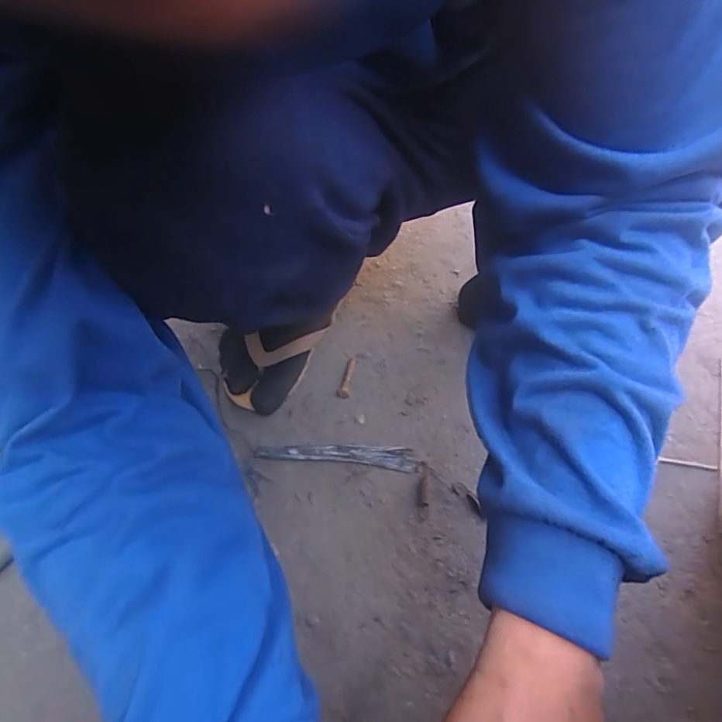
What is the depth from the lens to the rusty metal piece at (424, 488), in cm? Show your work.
Edges: (424, 464), (424, 519)
Real size across the view ≈ 5.4 cm
Size in the image = 519 - 464 = 55 px
Focal length ≈ 480 px
Distance from the camera = focal length · real size / size in the image = 480 · 5.4 / 55 = 47.1 cm
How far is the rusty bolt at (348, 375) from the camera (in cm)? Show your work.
Edges: (351, 357), (341, 399)
Real size across the view ≈ 4.8 cm
Size in the image = √((351 - 341)² + (399 - 357)²) = 43 px
Distance from the camera = focal length · real size / size in the image = 480 · 4.8 / 43 = 53.6 cm
